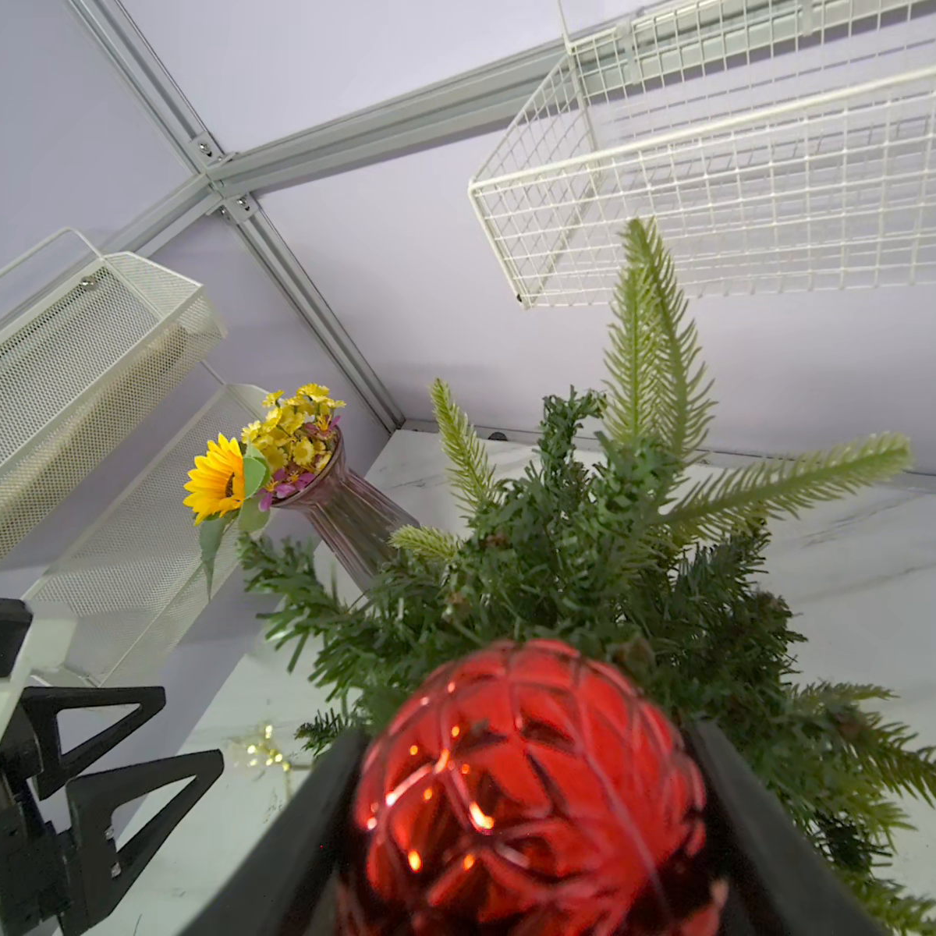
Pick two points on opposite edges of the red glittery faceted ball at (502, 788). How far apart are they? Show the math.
Physical span ~ 4.8 cm
Opposite edges: (357, 788), (703, 788)
Span in the image = 703 - 357 = 346 px
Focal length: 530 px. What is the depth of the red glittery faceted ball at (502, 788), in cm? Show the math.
Depth = focal length * physical span / span in the image = 530 * 4.8 / 346 = 7.4 cm
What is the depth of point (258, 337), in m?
0.70
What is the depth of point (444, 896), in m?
0.06
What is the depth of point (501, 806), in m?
0.07
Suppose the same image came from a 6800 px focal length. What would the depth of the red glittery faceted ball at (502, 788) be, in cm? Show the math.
Depth = focal length * physical span / span in the image = 6800 * 4.8 / 346 = 94.3 cm
